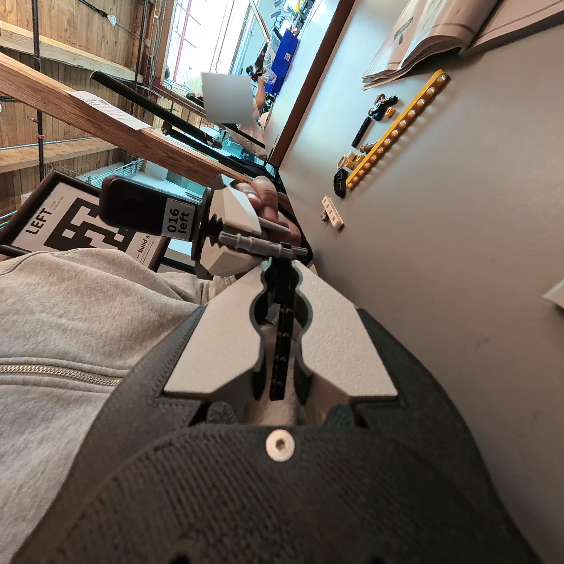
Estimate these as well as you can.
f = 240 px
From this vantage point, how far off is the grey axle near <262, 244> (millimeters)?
120 millimeters
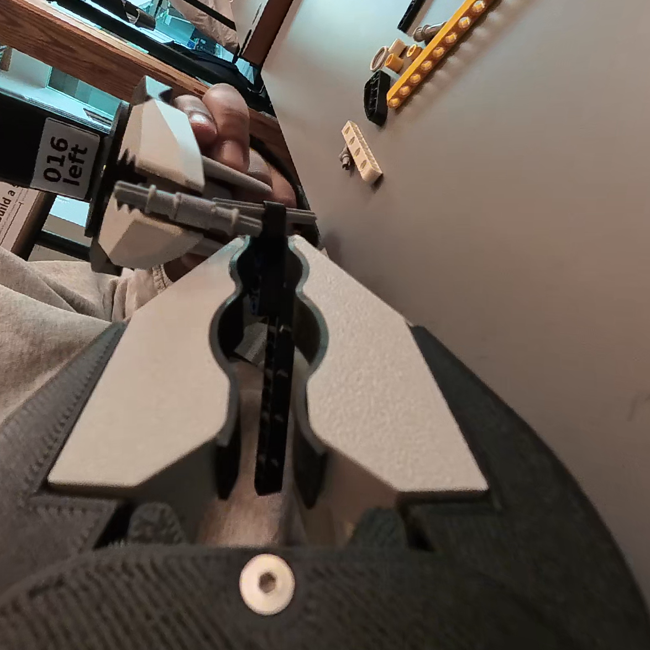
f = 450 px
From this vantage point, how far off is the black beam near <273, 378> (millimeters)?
140 millimeters
